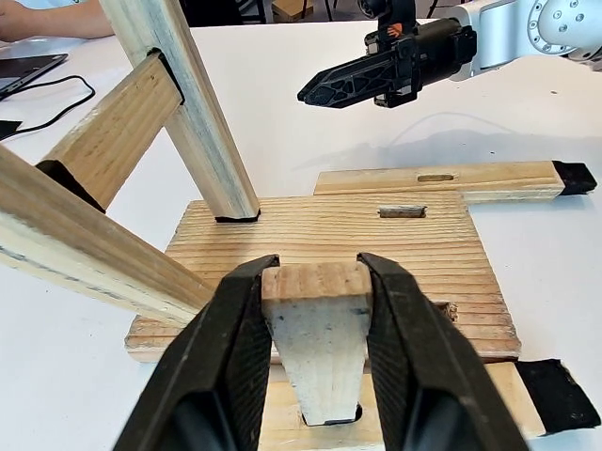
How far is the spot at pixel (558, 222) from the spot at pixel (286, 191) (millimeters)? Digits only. 231
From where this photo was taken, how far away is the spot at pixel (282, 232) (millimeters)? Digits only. 213
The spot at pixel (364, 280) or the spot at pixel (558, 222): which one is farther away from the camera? spot at pixel (558, 222)
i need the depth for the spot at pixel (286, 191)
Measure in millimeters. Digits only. 280
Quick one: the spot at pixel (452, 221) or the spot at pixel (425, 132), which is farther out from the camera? spot at pixel (425, 132)
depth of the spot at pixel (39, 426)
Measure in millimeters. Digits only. 164
